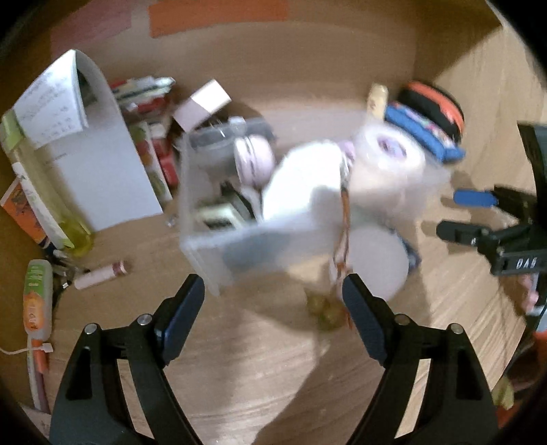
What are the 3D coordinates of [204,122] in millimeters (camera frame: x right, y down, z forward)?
(-89, -128, 240)

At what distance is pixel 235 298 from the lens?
0.167 m

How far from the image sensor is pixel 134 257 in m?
0.194

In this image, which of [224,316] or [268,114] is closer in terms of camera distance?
[224,316]

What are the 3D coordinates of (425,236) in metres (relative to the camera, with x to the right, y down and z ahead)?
(0.179, 0.018, 0.200)

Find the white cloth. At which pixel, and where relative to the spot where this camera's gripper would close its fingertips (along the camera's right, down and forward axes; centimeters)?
(301, 181), offset (2.0, -6.3, 1.8)

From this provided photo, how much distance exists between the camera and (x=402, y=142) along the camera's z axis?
0.160 meters

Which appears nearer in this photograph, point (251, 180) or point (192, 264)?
point (192, 264)

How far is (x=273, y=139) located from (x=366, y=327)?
0.769ft

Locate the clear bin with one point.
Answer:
(211, 252)

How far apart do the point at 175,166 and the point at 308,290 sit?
0.692 ft

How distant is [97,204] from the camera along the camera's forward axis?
0.195 meters

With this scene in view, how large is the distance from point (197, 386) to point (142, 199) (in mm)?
207

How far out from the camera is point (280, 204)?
0.494 ft

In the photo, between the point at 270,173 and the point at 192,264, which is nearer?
the point at 192,264

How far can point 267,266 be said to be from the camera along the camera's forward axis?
0.166 m

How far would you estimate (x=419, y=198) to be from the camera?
6.89 inches

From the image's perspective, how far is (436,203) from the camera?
0.770ft

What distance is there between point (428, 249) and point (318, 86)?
1.042 ft
